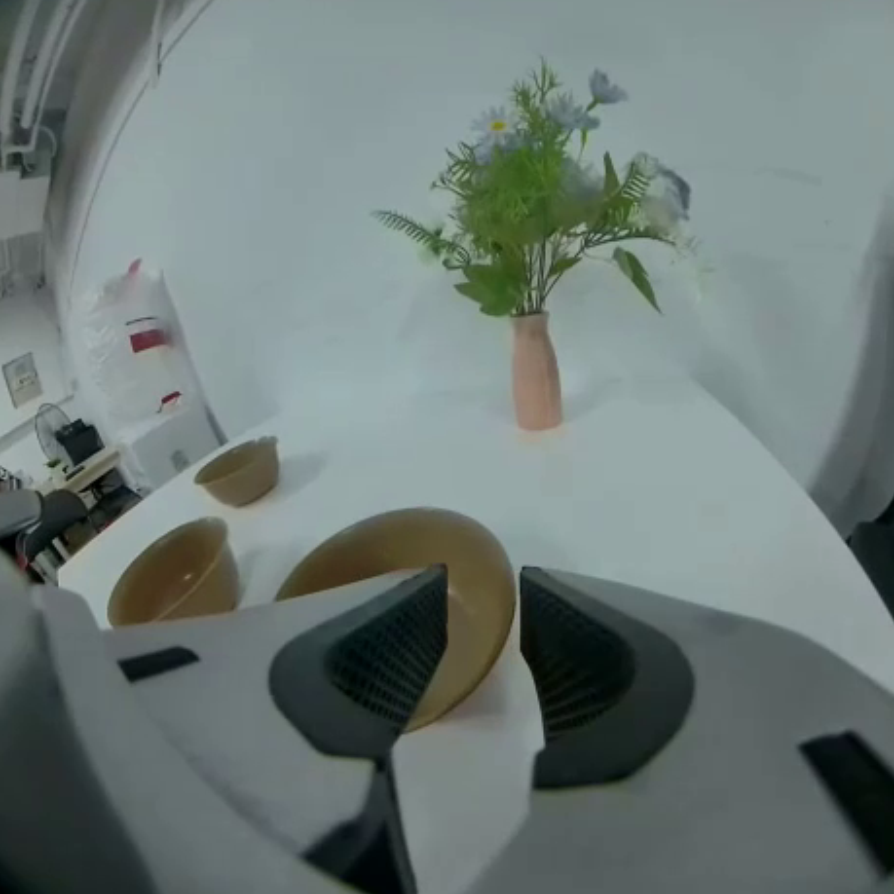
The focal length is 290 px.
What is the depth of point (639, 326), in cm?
39.1
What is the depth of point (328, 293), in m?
0.498
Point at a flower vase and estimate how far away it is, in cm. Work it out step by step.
Location: (538, 384)
Edges: (531, 314), (539, 429)
Span in the image = √((539 - 531)² + (429 - 314)²) = 115 px
True span ≈ 12.8 cm
Distance from the camera = focal length × true span / span in the image = 290 × 12.8 / 115 = 32.3 cm
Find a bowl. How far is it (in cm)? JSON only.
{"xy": [415, 536], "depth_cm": 14.5}
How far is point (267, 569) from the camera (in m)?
0.201
